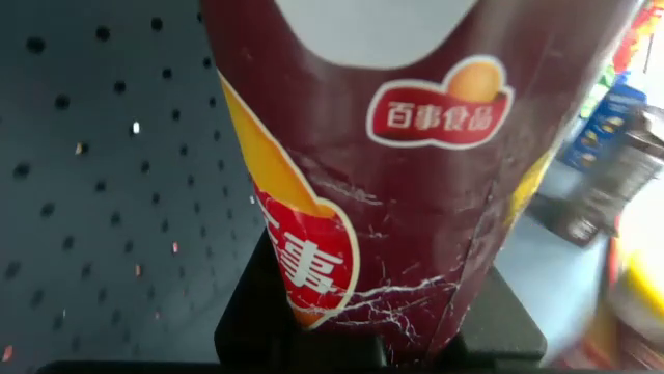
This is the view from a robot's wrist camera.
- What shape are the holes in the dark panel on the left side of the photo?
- The holes in the panel are round.
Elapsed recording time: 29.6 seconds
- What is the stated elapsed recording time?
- 29.6 seconds
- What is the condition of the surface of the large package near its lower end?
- The surface is creased and worn, with whitish cracks.
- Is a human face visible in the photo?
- No, there is no human face visible in the photo.
- Estimate depth: the surface at (26, 213).
- about 5.2 in
- Tell me how far it is between the chip can seen at (415, 208) and the surface at (451, 269).
- about 0.6 in
